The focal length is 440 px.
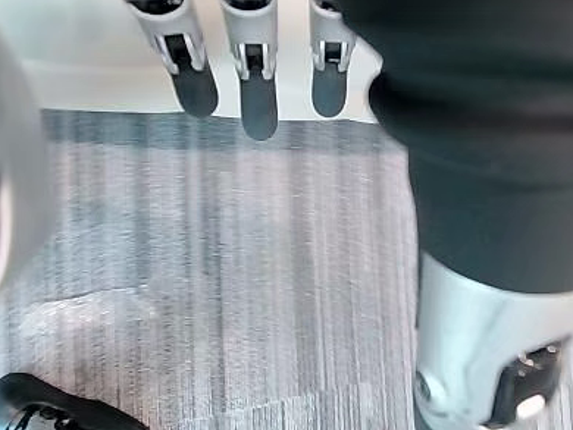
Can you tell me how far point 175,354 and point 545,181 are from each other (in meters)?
0.576

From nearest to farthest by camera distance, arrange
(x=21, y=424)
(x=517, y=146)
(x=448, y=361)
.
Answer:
(x=517, y=146) < (x=448, y=361) < (x=21, y=424)

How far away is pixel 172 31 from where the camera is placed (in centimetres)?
16.0

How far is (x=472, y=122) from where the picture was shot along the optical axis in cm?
6.0

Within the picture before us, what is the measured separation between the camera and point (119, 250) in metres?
0.560

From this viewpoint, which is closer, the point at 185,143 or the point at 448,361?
the point at 448,361

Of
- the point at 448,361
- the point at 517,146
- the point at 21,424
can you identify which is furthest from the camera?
the point at 21,424

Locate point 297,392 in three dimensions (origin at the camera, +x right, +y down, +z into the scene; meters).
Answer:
(0.016, 0.243, 0.615)

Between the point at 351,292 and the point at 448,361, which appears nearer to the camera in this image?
the point at 448,361

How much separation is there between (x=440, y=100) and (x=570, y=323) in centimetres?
9.4

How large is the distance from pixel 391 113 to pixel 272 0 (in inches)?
4.44

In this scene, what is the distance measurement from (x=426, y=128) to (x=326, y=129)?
0.584 m

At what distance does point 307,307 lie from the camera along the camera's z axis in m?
0.621

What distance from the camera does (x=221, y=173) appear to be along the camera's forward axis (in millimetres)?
594

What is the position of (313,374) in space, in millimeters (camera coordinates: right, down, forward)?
(39, 222, 621)

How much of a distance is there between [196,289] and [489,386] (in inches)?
19.03

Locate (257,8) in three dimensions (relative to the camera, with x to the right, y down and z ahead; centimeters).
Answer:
(-1.0, -7.4, 15.8)

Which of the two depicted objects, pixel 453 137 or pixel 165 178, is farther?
pixel 165 178

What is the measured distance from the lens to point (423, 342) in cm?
14.7

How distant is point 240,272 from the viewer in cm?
59.9

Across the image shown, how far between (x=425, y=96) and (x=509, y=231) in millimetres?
26

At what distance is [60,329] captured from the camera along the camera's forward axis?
1.788ft

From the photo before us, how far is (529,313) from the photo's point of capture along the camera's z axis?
114mm
